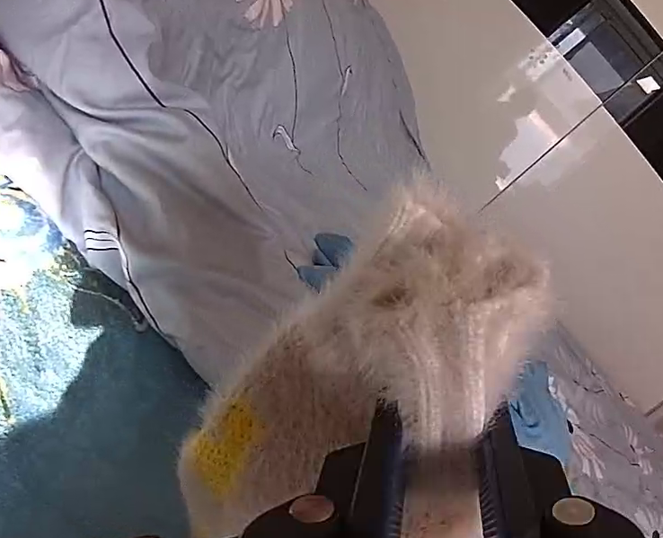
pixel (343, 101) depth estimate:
1.0 metres
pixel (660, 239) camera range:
1.6 metres
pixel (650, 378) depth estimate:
1.8 metres
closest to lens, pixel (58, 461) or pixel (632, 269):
pixel (58, 461)
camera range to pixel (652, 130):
1.5 metres
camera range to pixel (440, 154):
1.6 metres
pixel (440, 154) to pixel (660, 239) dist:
0.8 metres
